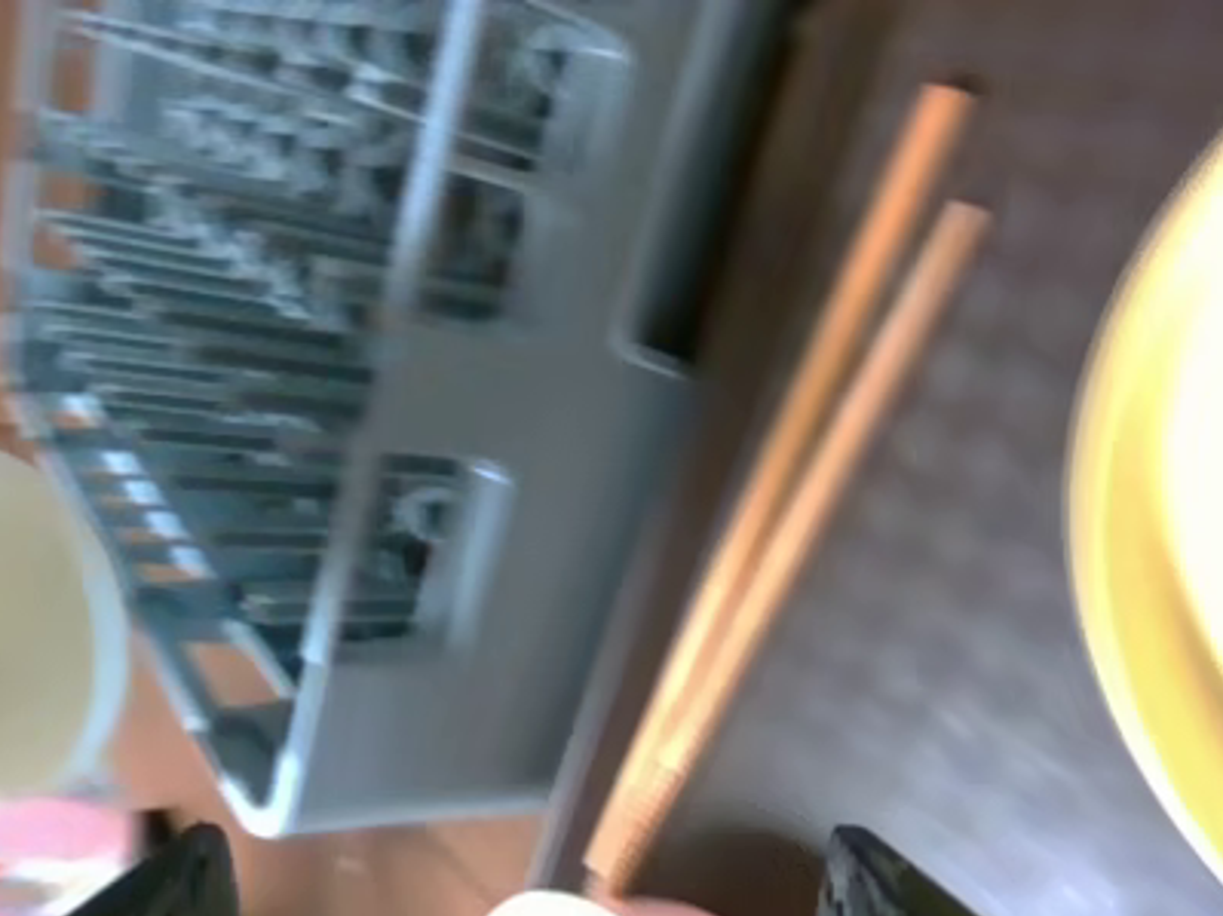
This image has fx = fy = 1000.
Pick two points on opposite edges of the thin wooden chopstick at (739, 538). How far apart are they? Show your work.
Actual size ≈ 23.9 cm
Opposite edges: (588, 861), (952, 88)
Size in pixels = √((952 − 588)² + (861 − 88)²) = 854 px
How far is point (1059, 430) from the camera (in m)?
0.209
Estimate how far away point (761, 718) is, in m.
0.270
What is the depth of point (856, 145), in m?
0.247
